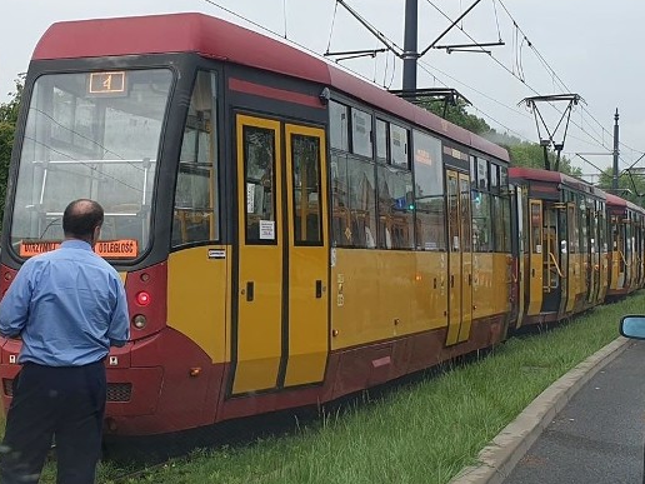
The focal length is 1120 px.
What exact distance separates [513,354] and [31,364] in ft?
32.7

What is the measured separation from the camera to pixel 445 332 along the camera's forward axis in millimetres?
12602

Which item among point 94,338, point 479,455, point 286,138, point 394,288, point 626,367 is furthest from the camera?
point 626,367

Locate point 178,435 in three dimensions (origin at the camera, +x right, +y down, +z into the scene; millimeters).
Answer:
(-1133, 1525, 9014)

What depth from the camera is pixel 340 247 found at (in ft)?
30.4

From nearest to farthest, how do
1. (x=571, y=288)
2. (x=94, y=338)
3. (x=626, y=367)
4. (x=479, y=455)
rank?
(x=94, y=338), (x=479, y=455), (x=626, y=367), (x=571, y=288)

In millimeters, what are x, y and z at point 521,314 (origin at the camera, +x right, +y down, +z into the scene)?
(3242, 1182, 18154)

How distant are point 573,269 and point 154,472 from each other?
1579 cm

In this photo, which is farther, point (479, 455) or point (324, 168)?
point (324, 168)

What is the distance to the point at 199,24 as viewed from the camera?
25.9ft

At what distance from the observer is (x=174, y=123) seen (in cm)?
768

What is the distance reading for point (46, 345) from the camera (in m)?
4.89

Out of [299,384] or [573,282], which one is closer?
[299,384]

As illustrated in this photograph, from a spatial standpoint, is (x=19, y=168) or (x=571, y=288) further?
(x=571, y=288)

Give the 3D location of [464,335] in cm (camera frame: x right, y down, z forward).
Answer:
(172, 114, 1359)

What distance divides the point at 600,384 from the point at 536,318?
25.3ft

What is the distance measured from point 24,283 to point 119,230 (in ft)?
8.74

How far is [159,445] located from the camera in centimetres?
874

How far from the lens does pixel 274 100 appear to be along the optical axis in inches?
334

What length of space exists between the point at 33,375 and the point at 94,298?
0.41m

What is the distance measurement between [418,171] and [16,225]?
4.90 meters

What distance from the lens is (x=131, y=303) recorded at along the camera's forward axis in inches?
292

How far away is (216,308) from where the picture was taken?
7782 mm
